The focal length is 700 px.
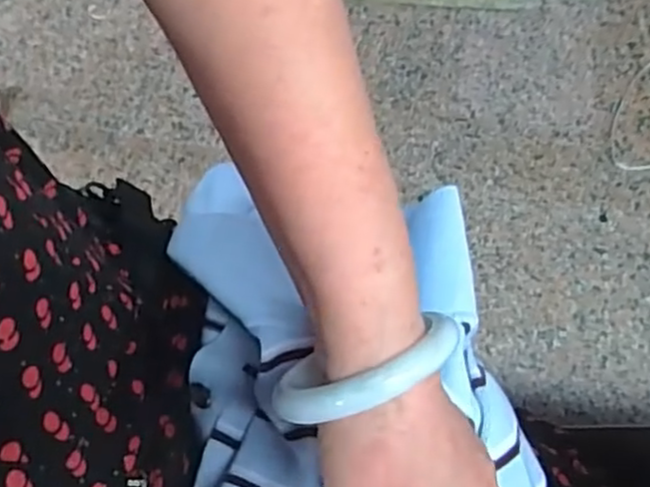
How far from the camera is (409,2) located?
1.161 metres

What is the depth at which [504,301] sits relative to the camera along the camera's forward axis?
101.7cm

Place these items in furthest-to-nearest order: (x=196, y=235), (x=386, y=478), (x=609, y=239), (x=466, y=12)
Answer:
1. (x=466, y=12)
2. (x=609, y=239)
3. (x=196, y=235)
4. (x=386, y=478)

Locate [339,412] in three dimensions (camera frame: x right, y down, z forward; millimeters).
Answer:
(5, 54, 223)

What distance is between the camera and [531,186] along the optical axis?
41.53 inches

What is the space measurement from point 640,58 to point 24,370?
1.084 metres

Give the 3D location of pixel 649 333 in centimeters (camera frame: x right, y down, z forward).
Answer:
(46.5, 13.0, 97.9)

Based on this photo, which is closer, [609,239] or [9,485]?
[9,485]

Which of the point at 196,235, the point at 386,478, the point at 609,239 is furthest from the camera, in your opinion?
the point at 609,239

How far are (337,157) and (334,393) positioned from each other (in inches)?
2.98

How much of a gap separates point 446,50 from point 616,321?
502 mm

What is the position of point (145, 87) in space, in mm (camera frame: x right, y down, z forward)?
(-295, -257, 1172)

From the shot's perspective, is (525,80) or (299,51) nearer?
(299,51)

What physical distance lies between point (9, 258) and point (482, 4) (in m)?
1.051

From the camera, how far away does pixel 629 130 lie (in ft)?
3.480

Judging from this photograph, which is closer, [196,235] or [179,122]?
[196,235]

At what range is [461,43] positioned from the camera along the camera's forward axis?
3.704ft

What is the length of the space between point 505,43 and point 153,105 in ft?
1.910

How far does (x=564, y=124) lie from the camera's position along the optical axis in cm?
107.4

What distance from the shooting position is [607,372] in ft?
3.187

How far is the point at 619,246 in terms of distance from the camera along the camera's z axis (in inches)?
39.89

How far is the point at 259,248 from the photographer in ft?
1.089
